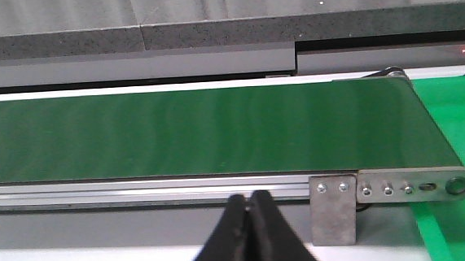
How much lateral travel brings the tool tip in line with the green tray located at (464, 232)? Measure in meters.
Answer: right: 0.172 meters
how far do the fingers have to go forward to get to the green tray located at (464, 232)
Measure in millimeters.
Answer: ~166 millimeters
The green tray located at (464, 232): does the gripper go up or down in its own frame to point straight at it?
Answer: down
